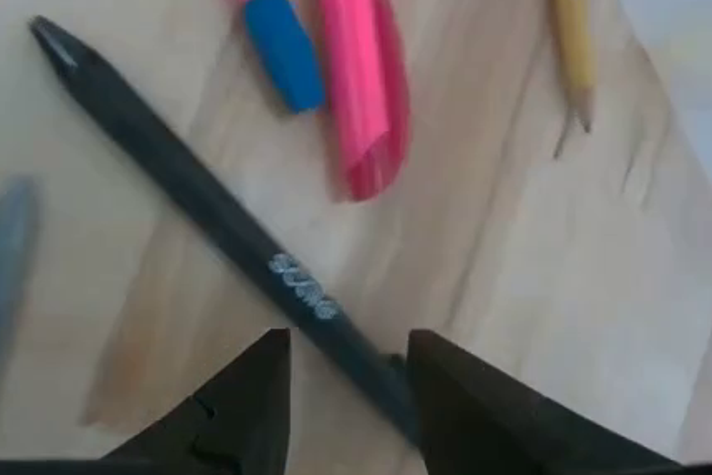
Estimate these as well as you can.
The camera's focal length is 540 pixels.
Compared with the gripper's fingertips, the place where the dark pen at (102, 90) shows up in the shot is higher.
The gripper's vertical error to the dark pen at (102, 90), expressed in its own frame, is 5 centimeters up.
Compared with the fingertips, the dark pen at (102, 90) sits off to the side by 5 centimeters left.
